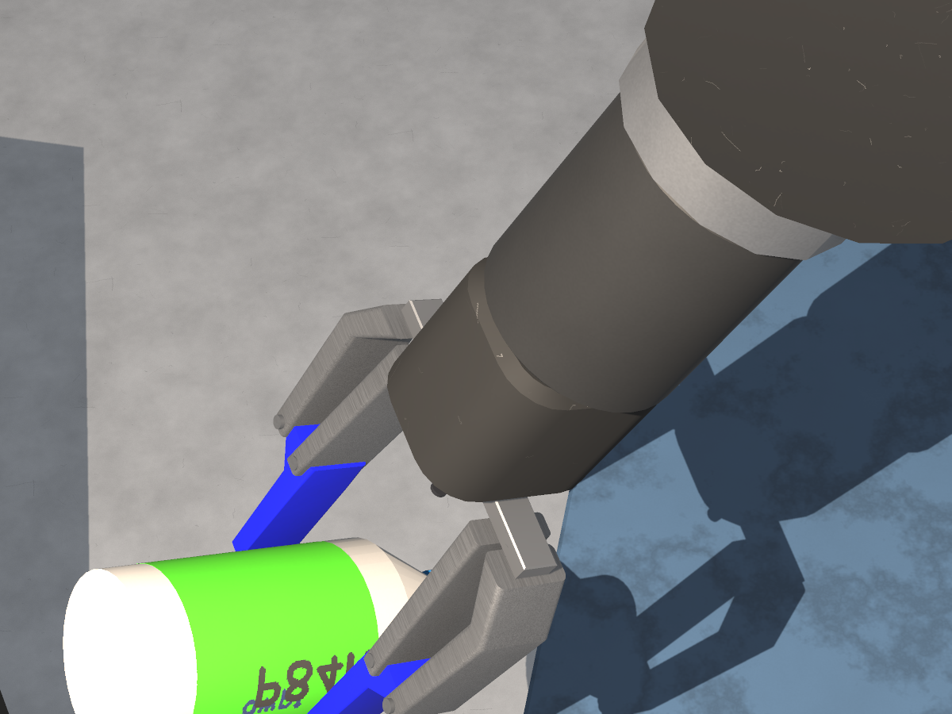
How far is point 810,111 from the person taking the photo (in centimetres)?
47.5

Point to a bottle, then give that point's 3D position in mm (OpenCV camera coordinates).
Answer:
(230, 628), at (-74, 82, 673)

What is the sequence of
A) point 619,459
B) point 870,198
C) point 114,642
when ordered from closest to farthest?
point 870,198, point 114,642, point 619,459

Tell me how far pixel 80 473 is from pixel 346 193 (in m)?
0.45

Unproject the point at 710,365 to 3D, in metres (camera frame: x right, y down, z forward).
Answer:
(0.116, 0.004, 1.101)

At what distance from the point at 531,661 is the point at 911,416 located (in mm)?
1038

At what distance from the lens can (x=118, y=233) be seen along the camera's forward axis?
2.41 m

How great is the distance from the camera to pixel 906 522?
104.1 centimetres

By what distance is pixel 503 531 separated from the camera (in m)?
0.62

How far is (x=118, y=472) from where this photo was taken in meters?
2.22

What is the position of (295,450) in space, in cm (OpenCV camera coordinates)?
(-5.6, 2.9, 68.7)

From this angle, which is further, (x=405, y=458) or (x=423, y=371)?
(x=405, y=458)

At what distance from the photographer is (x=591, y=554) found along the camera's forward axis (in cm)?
103.3

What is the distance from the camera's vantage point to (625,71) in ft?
1.75

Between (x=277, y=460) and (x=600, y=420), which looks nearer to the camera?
(x=600, y=420)

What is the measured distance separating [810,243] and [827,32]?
7.7 cm

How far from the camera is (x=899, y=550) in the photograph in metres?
1.03

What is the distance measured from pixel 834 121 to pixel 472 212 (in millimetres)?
1955
